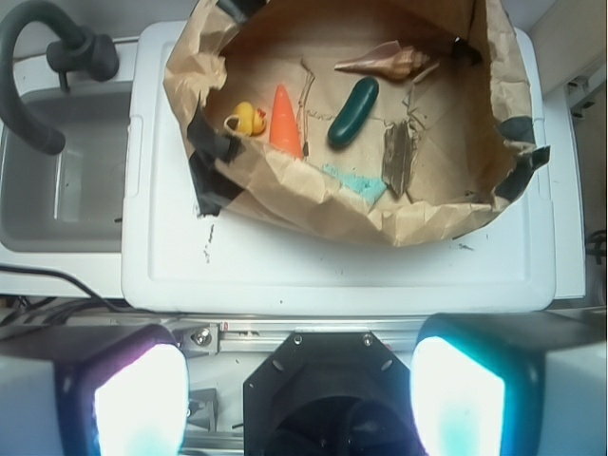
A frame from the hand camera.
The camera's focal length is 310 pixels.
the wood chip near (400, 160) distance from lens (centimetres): 30
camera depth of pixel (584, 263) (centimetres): 29
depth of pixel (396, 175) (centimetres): 30
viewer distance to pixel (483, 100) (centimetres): 29
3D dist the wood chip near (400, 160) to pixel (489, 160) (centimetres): 8
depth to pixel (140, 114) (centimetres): 31
